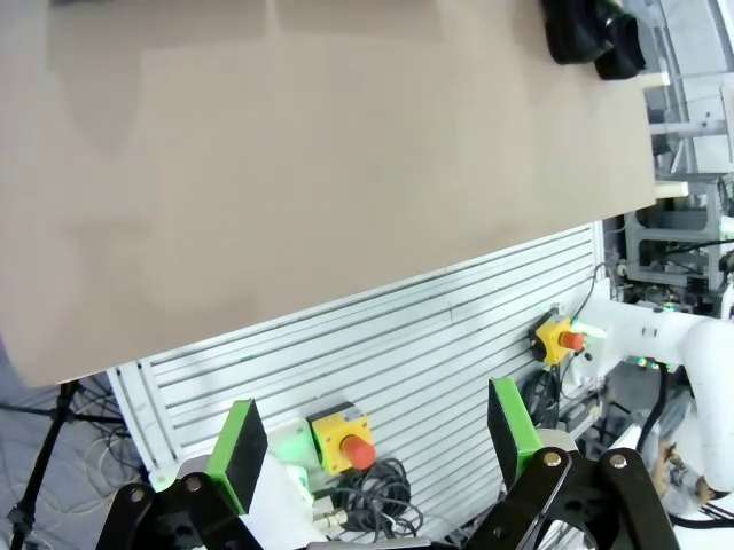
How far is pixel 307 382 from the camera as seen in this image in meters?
0.581

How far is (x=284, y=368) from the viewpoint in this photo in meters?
0.562

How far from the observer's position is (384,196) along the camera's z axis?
0.447m

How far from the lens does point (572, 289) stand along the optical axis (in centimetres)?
88.3

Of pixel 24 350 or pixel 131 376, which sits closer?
pixel 24 350

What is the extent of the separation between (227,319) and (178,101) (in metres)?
0.209

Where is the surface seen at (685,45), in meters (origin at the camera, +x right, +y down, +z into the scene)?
(3.218, -2.407, 2.836)

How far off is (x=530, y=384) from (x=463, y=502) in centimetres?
29.3

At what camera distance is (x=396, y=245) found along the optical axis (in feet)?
1.517

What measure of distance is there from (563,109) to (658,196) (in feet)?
2.707

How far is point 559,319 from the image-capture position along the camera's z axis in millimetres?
808

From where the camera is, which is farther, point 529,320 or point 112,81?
point 529,320

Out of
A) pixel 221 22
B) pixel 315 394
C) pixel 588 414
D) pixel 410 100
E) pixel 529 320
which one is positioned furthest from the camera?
pixel 588 414

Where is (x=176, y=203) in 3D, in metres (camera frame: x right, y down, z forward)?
(-0.172, -0.070, 0.340)

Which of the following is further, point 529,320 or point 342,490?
point 529,320

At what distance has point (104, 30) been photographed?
27.6 cm

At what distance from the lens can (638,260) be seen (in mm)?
2279

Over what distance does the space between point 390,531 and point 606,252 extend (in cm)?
228.5

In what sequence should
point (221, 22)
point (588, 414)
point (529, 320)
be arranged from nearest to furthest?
1. point (221, 22)
2. point (529, 320)
3. point (588, 414)

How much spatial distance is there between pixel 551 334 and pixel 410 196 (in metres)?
0.485

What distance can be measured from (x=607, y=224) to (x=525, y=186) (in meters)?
2.137

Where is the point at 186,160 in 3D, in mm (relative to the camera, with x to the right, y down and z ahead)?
(-164, -108, 339)

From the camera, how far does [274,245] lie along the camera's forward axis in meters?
0.392
